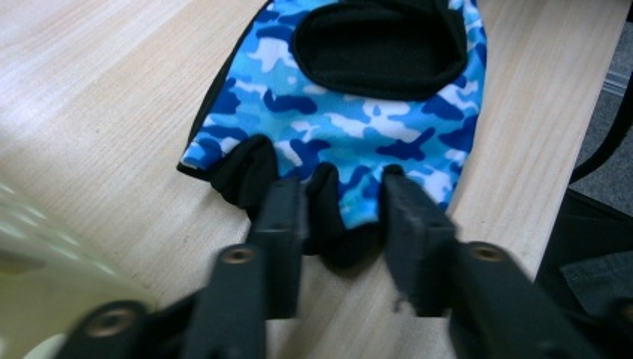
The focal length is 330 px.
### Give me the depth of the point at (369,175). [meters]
~0.093 meters.

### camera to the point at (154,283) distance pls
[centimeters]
~10.6 centimeters.

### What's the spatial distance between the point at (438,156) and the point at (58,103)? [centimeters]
~15.7 centimeters.

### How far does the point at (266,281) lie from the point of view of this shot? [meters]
~0.064 meters.

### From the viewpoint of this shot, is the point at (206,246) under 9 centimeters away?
No.

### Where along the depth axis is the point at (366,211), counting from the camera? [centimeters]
~8.7 centimeters.

